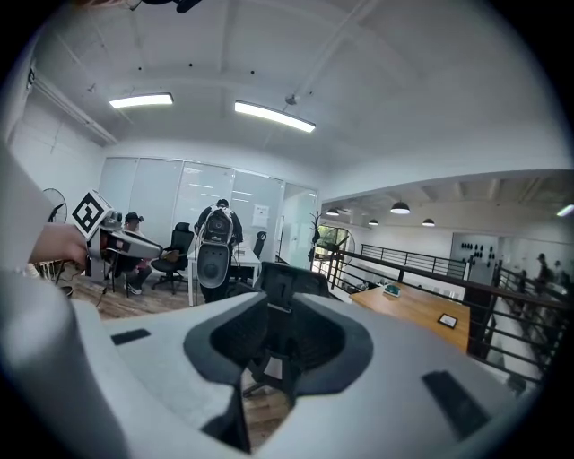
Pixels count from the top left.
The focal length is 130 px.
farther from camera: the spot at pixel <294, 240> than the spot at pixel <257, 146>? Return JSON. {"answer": true}
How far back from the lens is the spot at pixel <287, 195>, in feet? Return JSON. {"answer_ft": 11.2}
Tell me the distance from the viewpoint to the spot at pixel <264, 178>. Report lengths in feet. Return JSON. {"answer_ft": 9.1}
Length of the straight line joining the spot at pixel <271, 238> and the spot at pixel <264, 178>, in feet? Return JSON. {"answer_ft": 4.3}
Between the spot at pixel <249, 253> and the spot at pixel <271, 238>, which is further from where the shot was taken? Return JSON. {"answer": "spot at pixel <271, 238>"}
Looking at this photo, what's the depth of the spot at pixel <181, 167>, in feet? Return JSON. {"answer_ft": 7.2}
